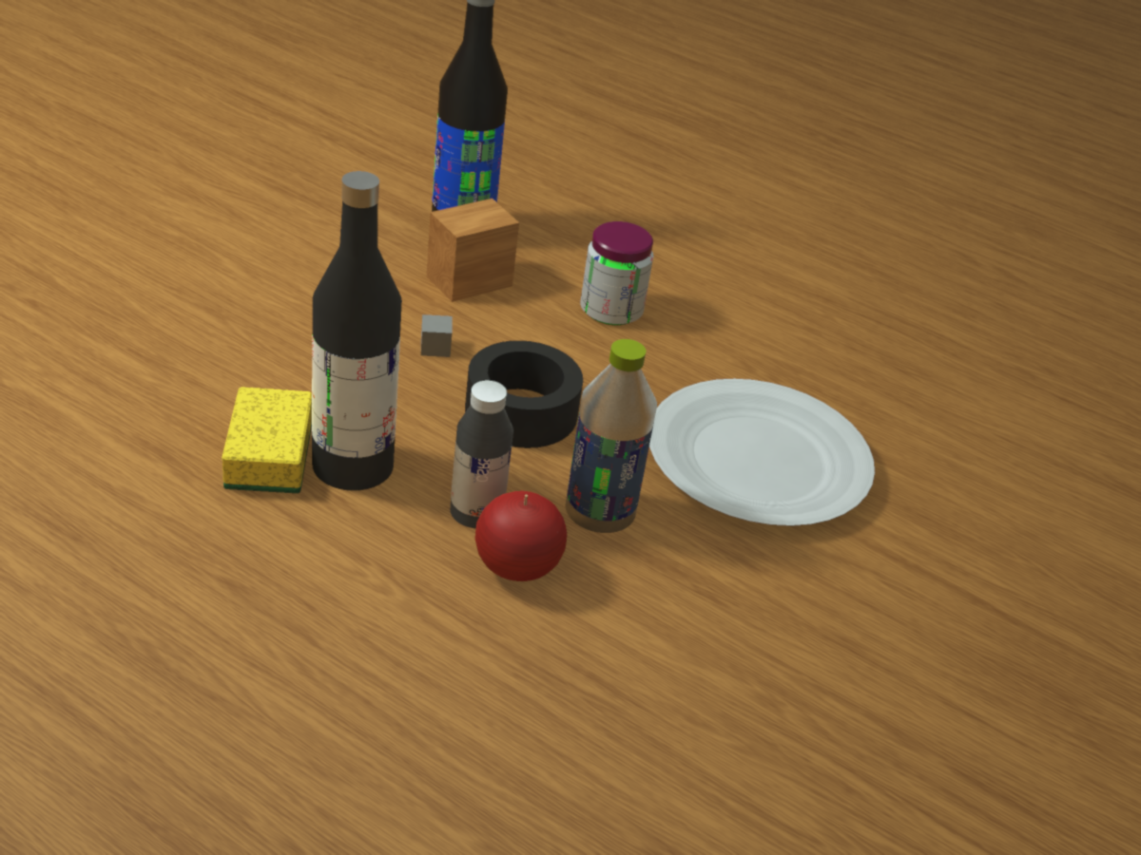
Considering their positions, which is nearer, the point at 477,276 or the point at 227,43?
the point at 477,276

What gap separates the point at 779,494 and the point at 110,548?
614 mm

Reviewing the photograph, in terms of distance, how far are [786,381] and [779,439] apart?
0.360 feet

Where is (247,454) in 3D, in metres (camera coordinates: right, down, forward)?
(-0.288, 0.024, 1.251)

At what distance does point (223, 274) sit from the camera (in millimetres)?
1539

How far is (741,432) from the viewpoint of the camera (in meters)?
1.417

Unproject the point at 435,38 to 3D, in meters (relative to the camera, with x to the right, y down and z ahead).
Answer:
(-0.203, -0.582, 2.094)

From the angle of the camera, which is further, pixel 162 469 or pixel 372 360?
pixel 162 469

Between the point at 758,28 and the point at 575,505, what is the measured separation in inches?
49.71

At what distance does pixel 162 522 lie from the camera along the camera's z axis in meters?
1.225

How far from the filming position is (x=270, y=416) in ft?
4.253

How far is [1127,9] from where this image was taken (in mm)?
2548

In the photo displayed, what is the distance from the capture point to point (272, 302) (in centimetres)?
150.7

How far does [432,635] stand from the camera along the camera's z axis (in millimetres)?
1159

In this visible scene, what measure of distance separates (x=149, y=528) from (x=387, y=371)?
248mm

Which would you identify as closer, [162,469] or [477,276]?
[162,469]

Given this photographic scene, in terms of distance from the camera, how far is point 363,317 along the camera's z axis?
1.171 m
